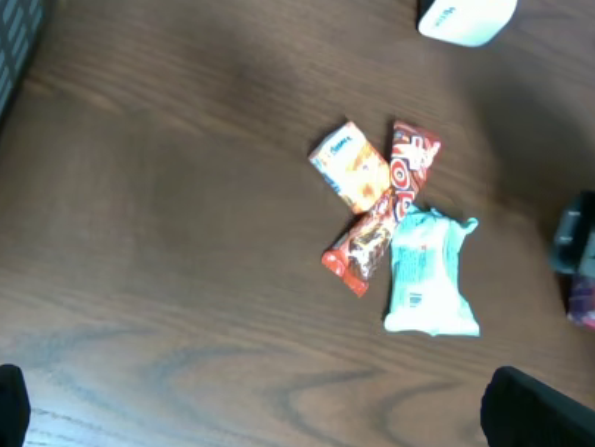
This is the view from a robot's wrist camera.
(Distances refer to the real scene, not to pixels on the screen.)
Input: What's the straight distance from point (563, 421) over to point (417, 387)? Round it.
Output: approximately 0.41 m
Input: What's the straight distance from point (387, 168) over to point (144, 287)? Round it.
Output: approximately 0.24 m
Input: What's the straight distance from point (338, 284) over to point (438, 100)? Round it.
Output: approximately 0.23 m
